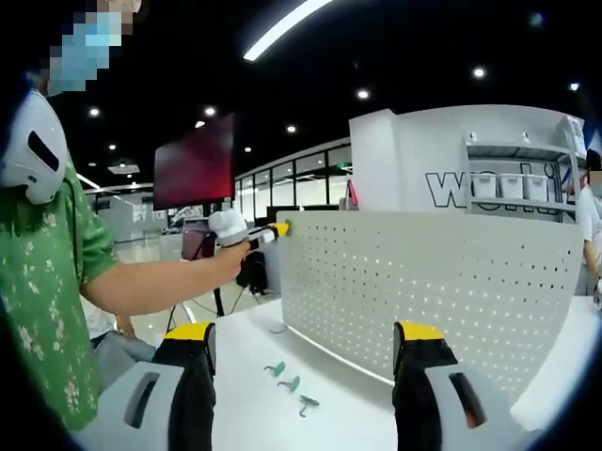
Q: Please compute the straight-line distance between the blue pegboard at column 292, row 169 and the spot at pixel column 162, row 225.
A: The camera can't see the blue pegboard from here.
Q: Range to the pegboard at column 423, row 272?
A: 0.27 meters
